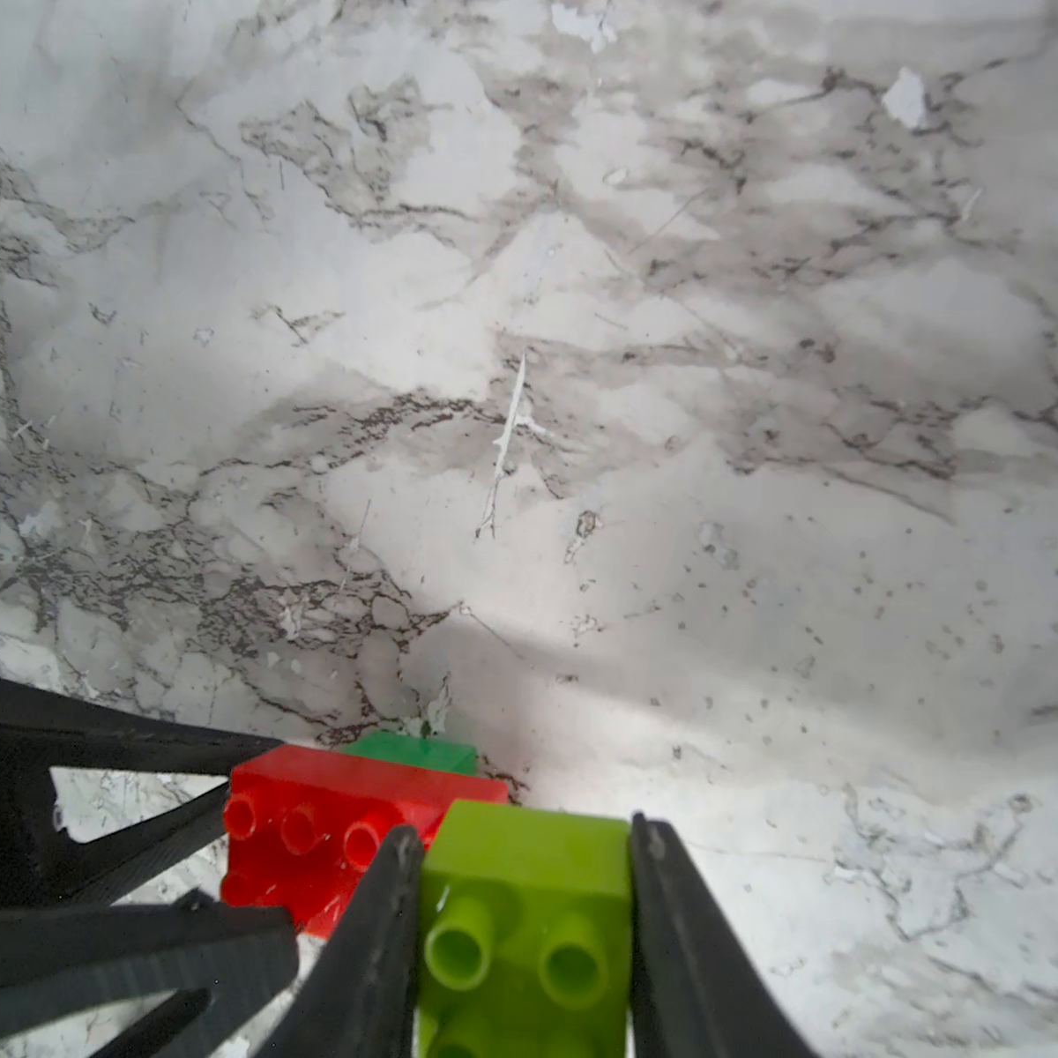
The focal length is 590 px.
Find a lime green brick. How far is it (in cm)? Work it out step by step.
Location: (523, 875)
Edge pixels: (422, 928), (631, 935)
Size in the image = √((631 - 422)² + (935 - 928)²) = 209 px
Physical size ≈ 2.6 cm
Distance = focal length × physical size / size in the image = 590 × 2.6 / 209 = 7.3 cm
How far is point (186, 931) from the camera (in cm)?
9.9
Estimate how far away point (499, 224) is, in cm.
16.6
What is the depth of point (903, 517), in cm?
13.2
